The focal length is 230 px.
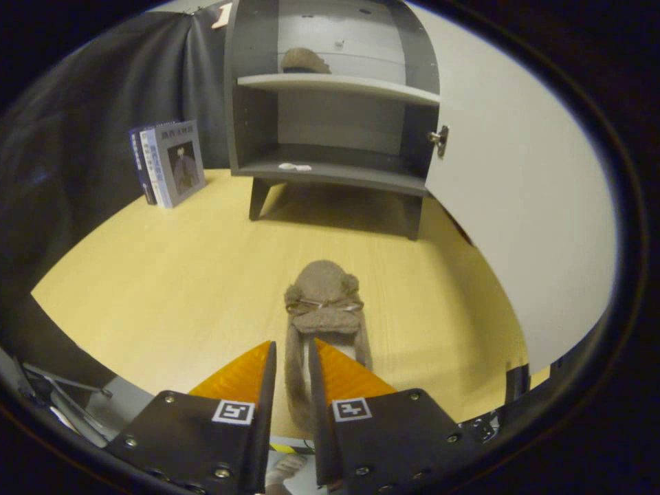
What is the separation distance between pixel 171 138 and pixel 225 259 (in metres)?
0.382

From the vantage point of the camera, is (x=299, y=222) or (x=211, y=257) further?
(x=299, y=222)

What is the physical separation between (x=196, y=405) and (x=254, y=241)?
35.9 cm

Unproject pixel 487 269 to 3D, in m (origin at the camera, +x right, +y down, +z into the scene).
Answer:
(0.345, 0.049, 0.400)

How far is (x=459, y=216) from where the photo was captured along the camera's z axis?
0.265 metres

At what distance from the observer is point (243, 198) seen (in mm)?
515

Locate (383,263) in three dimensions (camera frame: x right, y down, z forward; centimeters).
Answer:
(9.2, 3.1, 38.0)

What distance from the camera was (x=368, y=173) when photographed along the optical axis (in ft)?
1.295

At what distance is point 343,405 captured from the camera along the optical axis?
65 millimetres

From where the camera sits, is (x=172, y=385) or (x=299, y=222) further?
(x=299, y=222)

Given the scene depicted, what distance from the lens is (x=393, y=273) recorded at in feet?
1.194

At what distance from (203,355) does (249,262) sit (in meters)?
0.185

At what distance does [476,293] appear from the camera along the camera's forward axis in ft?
1.122

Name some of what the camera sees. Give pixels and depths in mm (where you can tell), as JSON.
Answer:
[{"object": "small white scrap", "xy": [291, 166], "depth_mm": 379}, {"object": "brown fuzzy shoe", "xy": [324, 302]}, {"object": "wooden table", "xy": [171, 275], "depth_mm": 303}, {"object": "grey shoe cabinet", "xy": [329, 175], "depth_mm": 358}]

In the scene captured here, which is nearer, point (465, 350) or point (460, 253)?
point (465, 350)

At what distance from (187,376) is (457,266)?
0.488m

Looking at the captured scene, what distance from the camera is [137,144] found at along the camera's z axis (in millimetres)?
333

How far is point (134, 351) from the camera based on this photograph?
183mm
